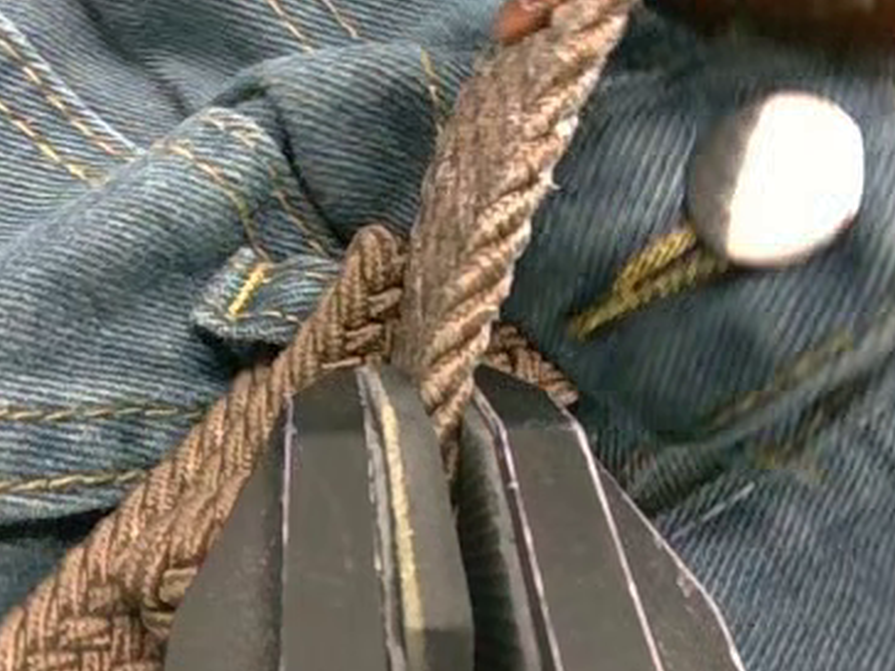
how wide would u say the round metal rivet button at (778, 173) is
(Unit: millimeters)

roughly 17 mm

